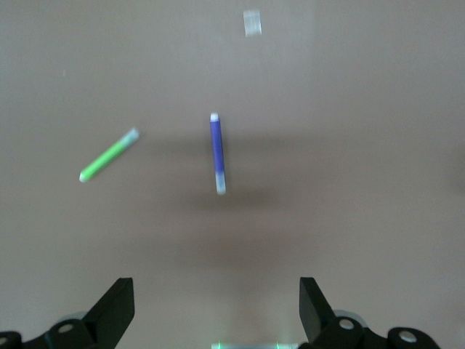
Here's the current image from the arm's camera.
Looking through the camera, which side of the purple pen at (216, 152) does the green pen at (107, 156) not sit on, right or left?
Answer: right
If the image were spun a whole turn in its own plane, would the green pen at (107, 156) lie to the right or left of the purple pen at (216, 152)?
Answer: left
